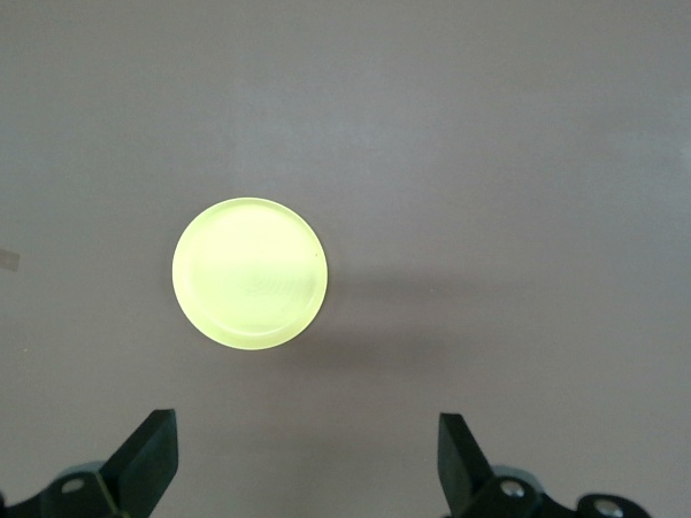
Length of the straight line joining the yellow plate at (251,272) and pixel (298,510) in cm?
32.5 centimeters.
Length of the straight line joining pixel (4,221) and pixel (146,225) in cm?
17.4 centimeters.
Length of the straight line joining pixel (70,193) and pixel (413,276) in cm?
43.0 centimeters.
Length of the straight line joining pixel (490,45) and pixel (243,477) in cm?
62.2 centimeters.
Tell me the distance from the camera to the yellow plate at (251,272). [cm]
54.5 centimeters.
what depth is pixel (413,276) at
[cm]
55.3 centimeters.
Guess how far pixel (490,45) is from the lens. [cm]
52.2 centimeters.
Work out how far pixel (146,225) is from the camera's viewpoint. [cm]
53.9 centimeters.
